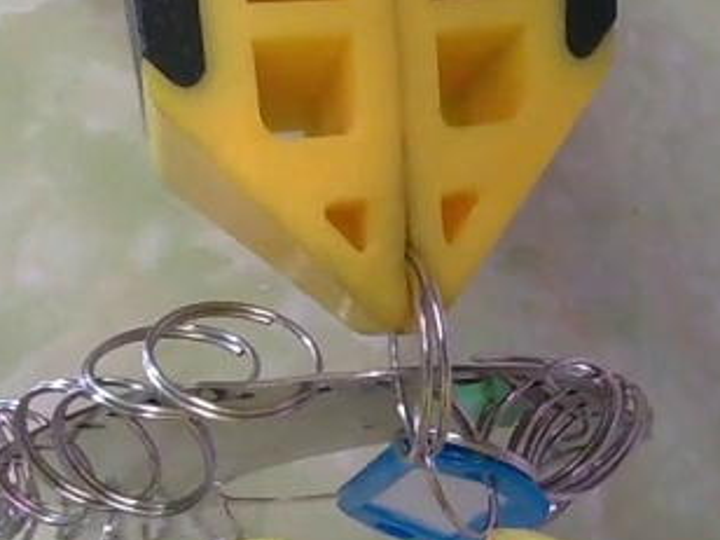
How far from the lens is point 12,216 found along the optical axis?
28.8 cm

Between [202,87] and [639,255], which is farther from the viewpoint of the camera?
[639,255]

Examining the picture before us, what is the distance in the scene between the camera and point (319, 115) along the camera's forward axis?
0.334 feet

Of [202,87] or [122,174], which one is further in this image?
[122,174]

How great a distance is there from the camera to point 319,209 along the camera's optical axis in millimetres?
93

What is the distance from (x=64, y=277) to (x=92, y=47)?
0.273 ft

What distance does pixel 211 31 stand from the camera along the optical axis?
0.087m

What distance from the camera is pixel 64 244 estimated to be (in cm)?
29.0

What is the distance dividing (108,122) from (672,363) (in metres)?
0.220

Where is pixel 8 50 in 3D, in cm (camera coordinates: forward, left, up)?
(30.5, 11.9, 7.4)

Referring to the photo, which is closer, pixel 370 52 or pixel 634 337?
pixel 370 52

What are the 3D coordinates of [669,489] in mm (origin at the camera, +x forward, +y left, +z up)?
(322, -109, -77)

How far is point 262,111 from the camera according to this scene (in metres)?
0.100

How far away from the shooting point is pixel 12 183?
29.1 cm

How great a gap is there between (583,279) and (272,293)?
117mm

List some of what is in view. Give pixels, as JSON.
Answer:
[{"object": "keyring", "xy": [204, 361]}, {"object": "blue key", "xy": [405, 492]}]

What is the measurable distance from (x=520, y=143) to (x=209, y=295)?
0.693ft

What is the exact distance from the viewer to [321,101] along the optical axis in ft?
0.330
